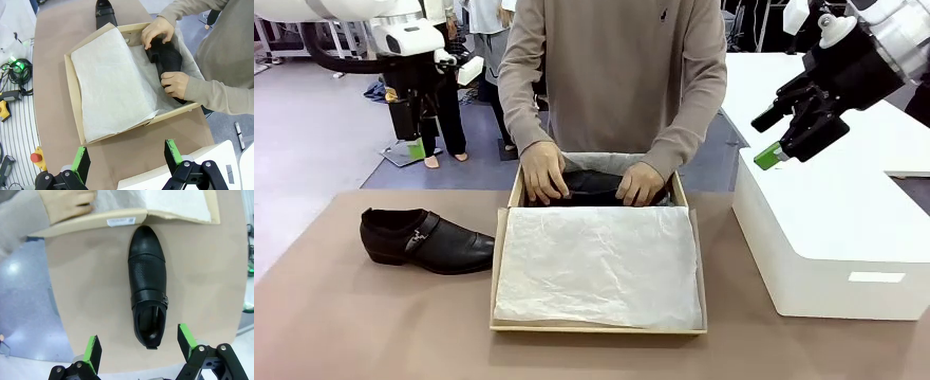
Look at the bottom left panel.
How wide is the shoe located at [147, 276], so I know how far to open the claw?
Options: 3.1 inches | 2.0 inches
3.1 inches
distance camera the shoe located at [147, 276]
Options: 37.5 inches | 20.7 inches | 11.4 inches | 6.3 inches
11.4 inches
